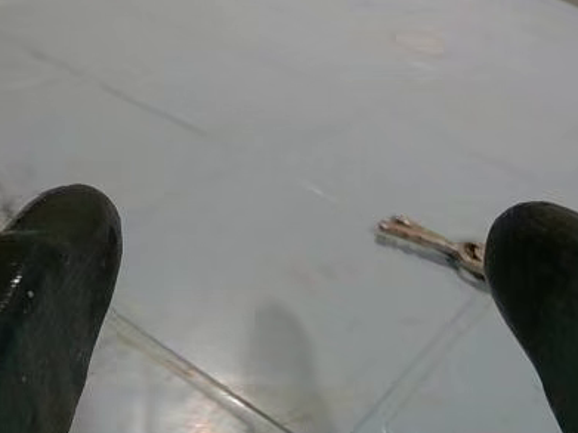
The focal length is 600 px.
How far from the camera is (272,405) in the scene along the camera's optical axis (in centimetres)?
17.0

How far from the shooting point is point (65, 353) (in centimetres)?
7.6

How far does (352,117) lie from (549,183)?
0.368 ft

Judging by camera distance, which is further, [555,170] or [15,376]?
[555,170]

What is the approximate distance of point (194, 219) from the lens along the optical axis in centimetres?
23.0

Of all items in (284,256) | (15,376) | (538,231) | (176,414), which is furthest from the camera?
(284,256)

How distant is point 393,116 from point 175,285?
0.21 m

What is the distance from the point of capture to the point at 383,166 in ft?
0.98

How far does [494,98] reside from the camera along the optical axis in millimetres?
422

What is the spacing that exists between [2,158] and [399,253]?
0.16 m

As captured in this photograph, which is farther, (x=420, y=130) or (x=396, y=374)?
(x=420, y=130)

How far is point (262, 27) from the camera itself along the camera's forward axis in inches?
17.55

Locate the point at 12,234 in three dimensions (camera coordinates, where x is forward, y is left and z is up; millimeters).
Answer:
(75, 35, -2)

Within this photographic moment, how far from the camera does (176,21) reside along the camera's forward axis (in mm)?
416

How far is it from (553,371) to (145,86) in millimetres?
272

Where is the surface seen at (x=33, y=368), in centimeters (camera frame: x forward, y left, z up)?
(6.7, 2.9, -1.7)

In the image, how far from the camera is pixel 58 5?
39.3 centimetres

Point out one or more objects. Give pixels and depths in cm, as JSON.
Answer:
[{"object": "small keys", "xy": [432, 243], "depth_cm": 24.7}]
